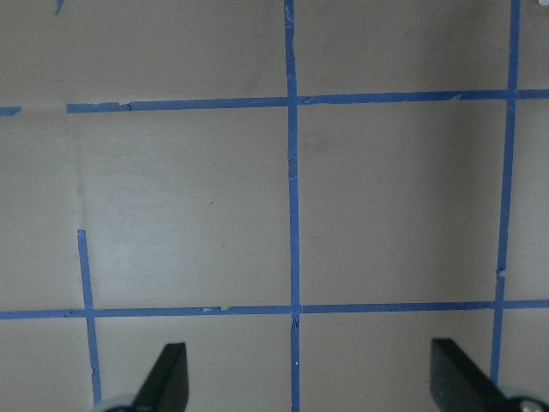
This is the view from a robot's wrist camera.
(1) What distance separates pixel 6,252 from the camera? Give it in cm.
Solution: Roughly 46.2 cm.
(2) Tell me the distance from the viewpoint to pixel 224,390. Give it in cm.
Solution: Roughly 48.4 cm.
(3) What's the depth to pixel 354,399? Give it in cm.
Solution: Roughly 48.3 cm.
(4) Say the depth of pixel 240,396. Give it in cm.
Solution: Roughly 48.5 cm.
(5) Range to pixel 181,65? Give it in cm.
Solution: Roughly 42.8 cm.
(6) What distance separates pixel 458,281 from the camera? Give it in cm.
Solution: Roughly 45.9 cm.
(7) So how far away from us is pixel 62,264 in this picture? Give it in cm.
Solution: Roughly 46.3 cm.
